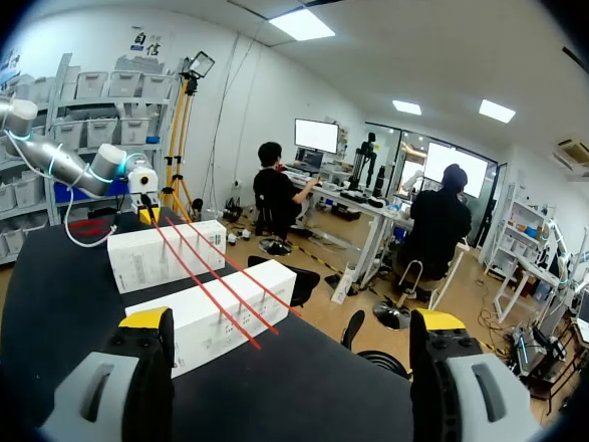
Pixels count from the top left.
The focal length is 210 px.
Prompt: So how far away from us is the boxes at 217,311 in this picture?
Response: Approximately 0.24 m

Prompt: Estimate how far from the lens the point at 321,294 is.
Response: Approximately 1.72 m

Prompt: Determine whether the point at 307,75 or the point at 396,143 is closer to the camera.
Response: The point at 307,75

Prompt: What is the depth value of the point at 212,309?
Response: Approximately 0.24 m

